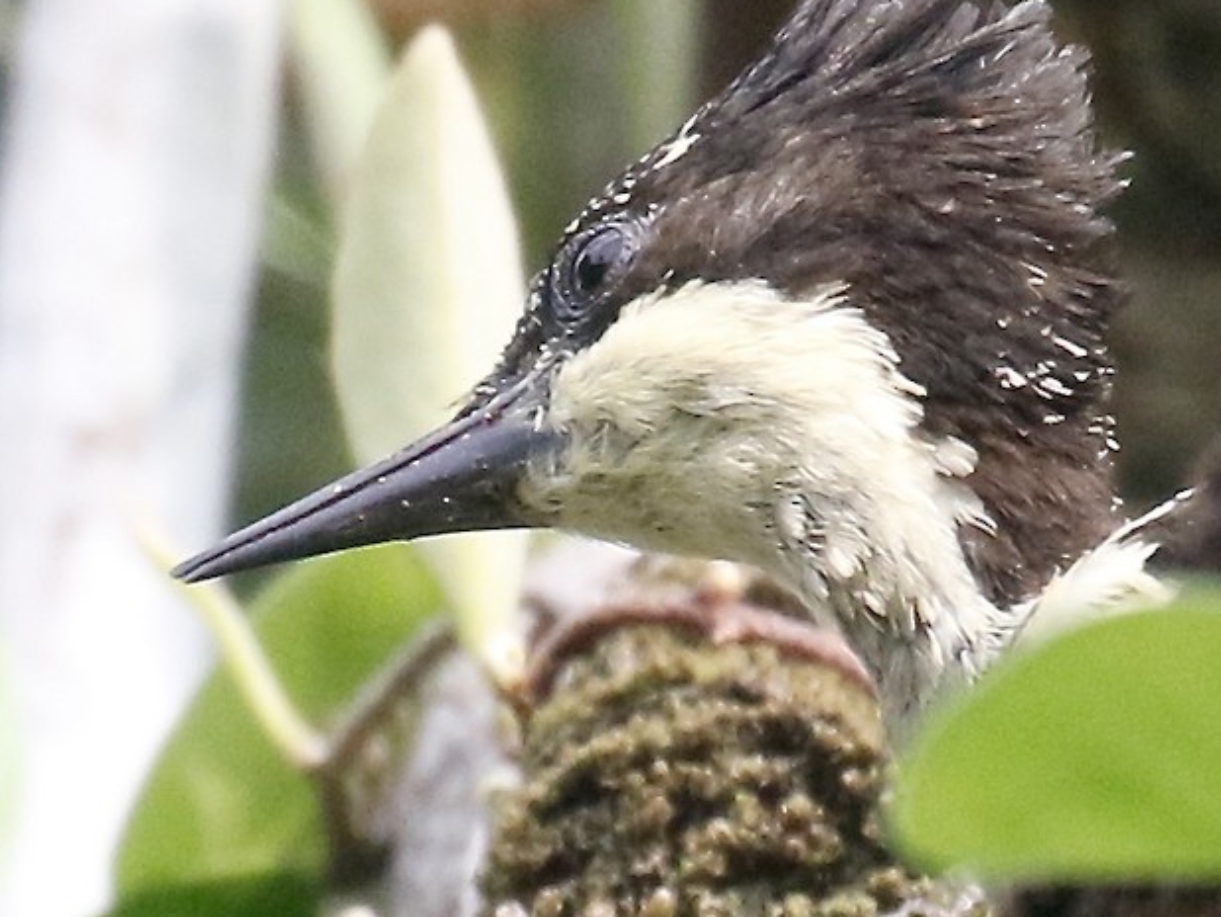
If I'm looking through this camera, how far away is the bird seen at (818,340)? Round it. The depth is 0.27 m.
